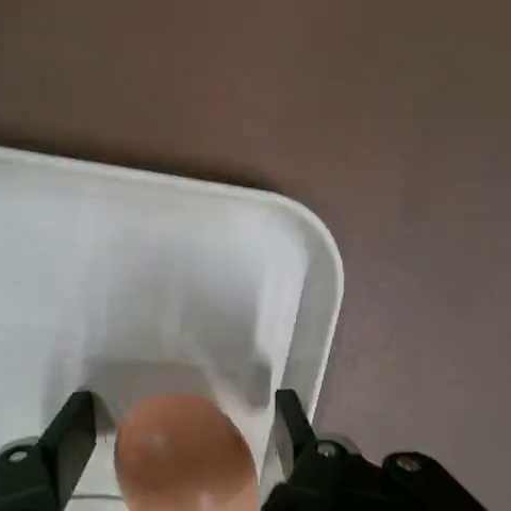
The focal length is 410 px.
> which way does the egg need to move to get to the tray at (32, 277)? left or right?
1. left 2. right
1. left
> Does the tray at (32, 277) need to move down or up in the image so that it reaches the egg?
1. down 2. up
1. down
